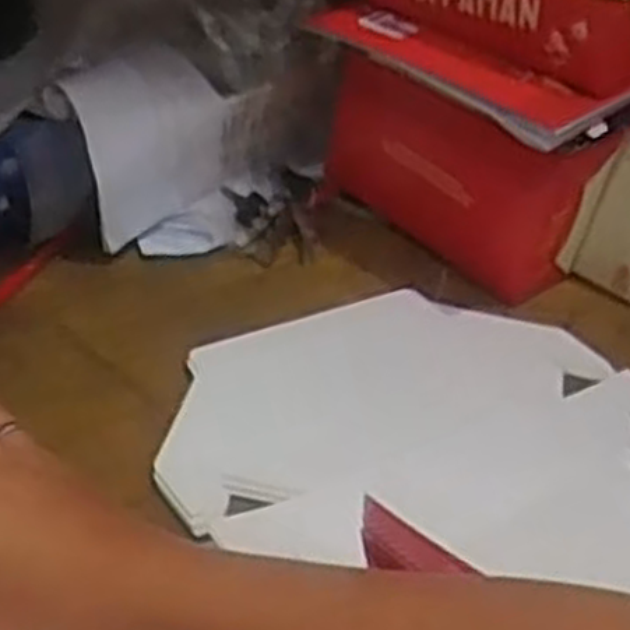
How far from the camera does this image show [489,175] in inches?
27.27

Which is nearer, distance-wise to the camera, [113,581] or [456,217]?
[113,581]

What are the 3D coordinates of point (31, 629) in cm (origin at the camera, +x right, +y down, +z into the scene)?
(-10.6, 11.8, 39.0)

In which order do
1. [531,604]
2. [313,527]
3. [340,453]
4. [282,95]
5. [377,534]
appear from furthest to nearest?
[282,95] > [340,453] > [313,527] > [377,534] > [531,604]

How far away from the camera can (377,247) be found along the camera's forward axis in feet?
2.515

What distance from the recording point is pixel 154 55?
68.6 cm

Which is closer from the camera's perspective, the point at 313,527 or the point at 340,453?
the point at 313,527

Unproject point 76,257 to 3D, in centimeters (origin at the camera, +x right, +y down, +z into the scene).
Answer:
(-15.3, -3.7, 68.2)

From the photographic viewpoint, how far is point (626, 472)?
58.6 cm

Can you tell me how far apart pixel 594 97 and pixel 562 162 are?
4.0 cm

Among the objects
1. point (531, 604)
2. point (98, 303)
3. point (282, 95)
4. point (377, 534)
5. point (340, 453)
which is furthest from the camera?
point (282, 95)

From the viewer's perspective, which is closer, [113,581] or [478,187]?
[113,581]

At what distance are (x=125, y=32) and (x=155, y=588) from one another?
425 mm

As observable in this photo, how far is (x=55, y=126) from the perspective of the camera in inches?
25.17

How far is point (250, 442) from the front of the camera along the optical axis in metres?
0.569

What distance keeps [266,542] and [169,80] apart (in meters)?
0.321

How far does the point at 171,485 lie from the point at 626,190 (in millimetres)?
352

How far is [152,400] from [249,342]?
0.083 metres

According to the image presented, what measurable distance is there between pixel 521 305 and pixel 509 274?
0.85 inches

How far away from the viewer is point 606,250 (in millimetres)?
721

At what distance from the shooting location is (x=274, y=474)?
0.553 metres

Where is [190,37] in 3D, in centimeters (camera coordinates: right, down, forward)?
(-8.0, -17.8, 69.7)

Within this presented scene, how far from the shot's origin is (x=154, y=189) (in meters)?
0.693
